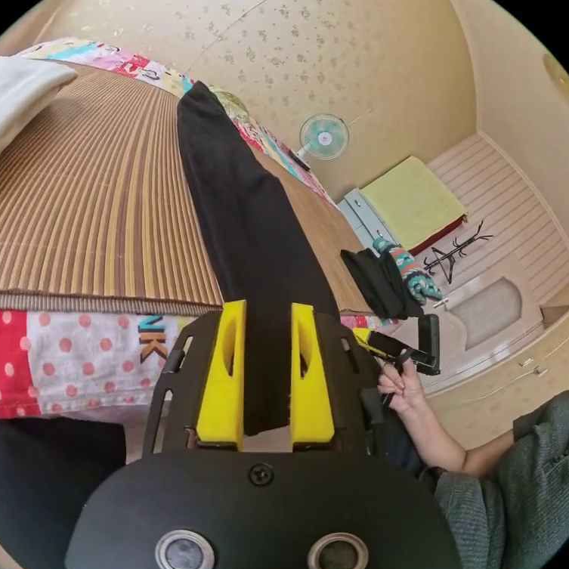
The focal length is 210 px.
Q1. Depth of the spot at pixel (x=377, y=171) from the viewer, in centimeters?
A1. Approximately 234.8 centimeters.

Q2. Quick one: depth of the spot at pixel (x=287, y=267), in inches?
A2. 14.9 inches, roughly.

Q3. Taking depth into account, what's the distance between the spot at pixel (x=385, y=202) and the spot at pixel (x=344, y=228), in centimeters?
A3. My estimate is 152.3 centimeters.

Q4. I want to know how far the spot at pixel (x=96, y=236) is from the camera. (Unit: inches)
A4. I'd estimate 5.8 inches.

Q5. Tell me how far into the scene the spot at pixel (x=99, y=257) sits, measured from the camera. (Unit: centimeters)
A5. Approximately 14.0 centimeters.

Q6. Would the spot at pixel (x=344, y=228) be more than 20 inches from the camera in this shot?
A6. Yes

